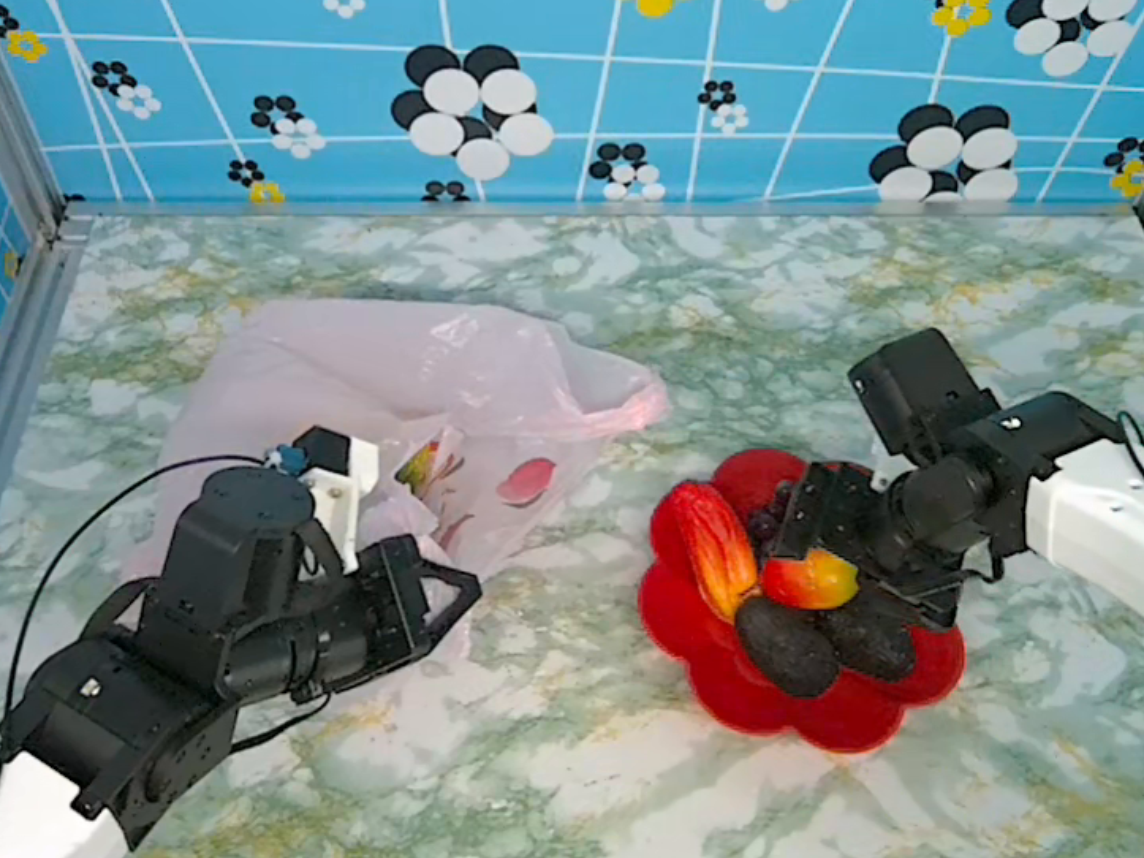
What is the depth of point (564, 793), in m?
0.858
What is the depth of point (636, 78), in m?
1.145
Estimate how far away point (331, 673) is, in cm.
63.5
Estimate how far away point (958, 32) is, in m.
1.106
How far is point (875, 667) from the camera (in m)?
0.877
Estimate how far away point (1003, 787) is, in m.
0.861
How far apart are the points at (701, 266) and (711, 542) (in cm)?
34.6
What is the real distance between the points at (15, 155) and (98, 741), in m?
0.838
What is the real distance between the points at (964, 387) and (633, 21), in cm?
53.4
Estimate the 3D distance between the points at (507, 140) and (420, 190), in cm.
11.5
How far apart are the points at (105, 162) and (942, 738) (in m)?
0.964
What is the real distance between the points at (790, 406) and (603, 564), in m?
0.238
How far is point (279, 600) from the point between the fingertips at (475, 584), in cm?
18.4
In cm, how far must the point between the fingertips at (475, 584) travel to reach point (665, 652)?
21.1
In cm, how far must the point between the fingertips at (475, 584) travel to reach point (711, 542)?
25.4
